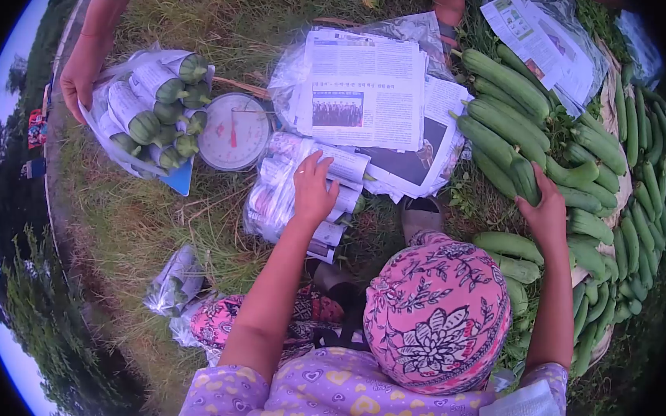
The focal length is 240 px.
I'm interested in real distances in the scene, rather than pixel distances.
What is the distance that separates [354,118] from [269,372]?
1.763 feet

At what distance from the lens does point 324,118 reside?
0.553 m

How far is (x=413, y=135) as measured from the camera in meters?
0.499

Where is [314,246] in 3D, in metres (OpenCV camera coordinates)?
(-0.046, 0.098, 0.587)

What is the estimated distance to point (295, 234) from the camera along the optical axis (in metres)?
0.398

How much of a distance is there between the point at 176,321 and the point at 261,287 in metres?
0.689

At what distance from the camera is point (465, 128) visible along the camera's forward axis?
427 millimetres

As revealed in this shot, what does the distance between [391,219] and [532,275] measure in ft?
1.390

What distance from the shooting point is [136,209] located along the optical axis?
33.98 inches

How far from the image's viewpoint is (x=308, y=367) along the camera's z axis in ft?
0.748

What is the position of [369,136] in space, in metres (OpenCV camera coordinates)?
(0.085, -0.166, 0.529)

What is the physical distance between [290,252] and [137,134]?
0.336 m

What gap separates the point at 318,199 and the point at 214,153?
0.341 metres

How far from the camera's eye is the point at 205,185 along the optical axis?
0.663m

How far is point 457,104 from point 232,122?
55.8 cm

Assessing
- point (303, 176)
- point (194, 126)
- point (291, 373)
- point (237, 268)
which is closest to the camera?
point (291, 373)

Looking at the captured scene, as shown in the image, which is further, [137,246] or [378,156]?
[137,246]

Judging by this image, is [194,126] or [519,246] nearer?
[194,126]

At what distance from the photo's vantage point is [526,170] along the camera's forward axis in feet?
0.942

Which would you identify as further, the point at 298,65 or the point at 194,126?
the point at 298,65

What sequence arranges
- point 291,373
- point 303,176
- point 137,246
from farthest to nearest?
point 137,246
point 303,176
point 291,373

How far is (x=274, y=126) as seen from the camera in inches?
24.06

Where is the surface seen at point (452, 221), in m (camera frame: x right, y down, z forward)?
(0.312, 0.034, 0.559)
